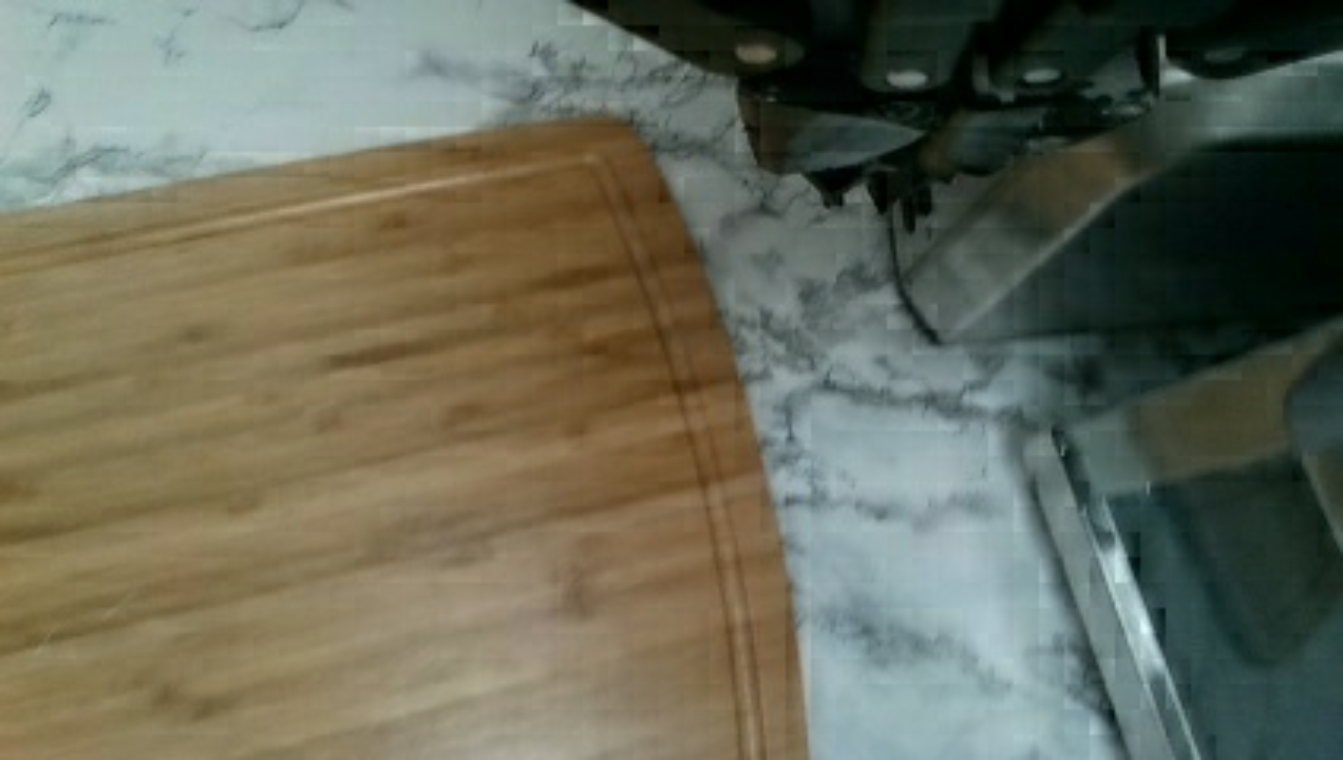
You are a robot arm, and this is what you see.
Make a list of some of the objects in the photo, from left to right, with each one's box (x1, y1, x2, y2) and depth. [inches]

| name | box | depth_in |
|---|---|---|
| wooden cutting board | [0, 124, 805, 760] | 14.3 |
| metallic sink | [893, 54, 1343, 342] | 11.4 |
| metallic sink | [1026, 320, 1343, 760] | 13.9 |

